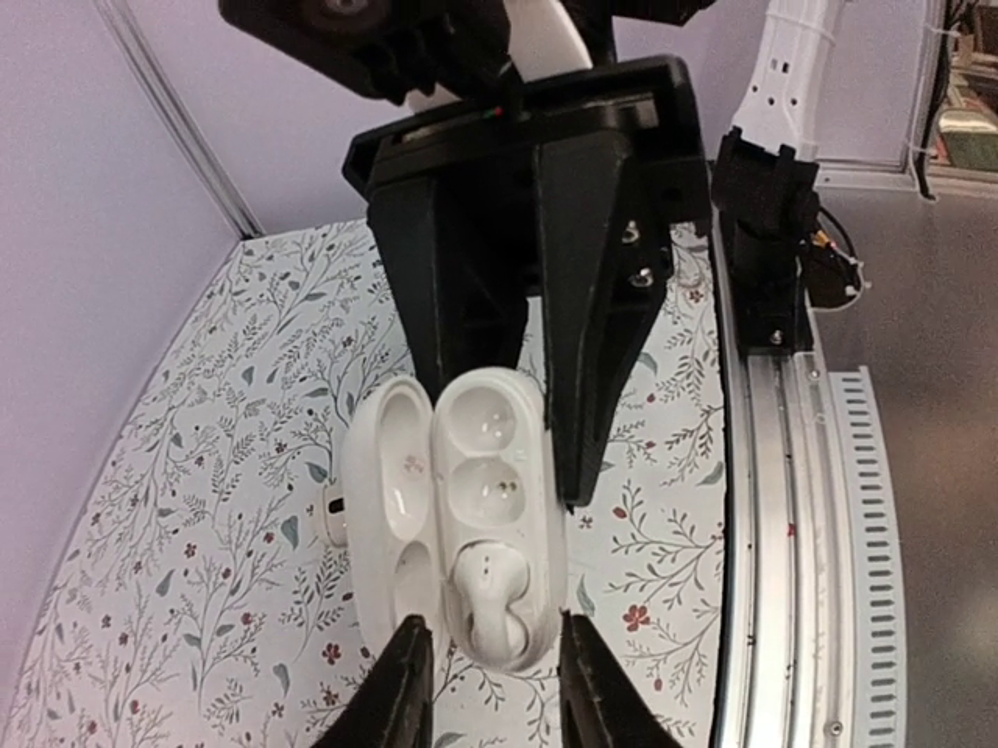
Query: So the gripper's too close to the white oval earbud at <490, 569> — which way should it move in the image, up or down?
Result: down
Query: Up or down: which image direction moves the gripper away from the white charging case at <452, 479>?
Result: down
